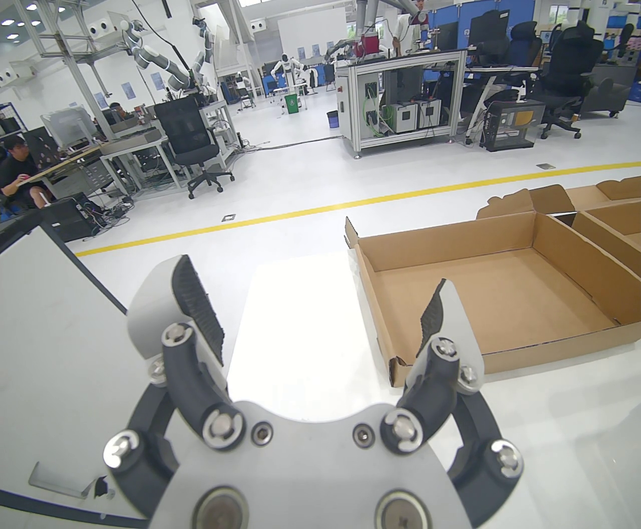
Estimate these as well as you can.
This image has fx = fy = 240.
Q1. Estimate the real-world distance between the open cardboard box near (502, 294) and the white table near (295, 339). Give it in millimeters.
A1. 316 mm

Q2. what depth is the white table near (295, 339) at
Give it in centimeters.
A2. 35.5 cm

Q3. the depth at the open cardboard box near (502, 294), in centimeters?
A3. 34.8 cm

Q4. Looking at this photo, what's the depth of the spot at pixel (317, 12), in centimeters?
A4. 458.7 cm

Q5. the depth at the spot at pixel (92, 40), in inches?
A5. 118.7 in

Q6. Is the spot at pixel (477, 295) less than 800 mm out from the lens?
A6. yes

